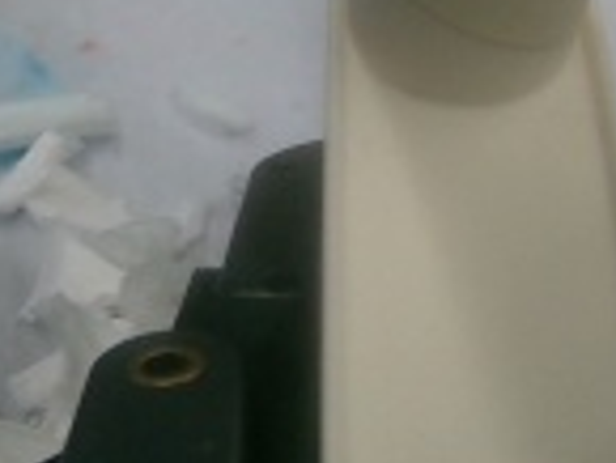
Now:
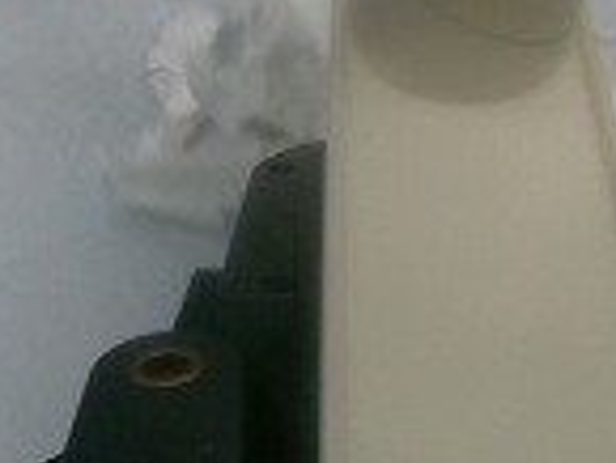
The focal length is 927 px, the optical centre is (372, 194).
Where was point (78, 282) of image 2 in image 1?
out of view
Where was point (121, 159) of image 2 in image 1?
out of view
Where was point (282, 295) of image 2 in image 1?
on the gripper
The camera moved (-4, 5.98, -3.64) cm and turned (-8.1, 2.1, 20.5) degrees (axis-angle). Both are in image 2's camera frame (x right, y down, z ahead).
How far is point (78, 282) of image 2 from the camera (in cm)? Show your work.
Match in image 1: out of view, so can't triangulate
Estimated depth: about 19.1 cm
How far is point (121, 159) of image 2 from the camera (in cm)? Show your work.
Match in image 1: out of view, so can't triangulate
Estimated depth: about 20.8 cm
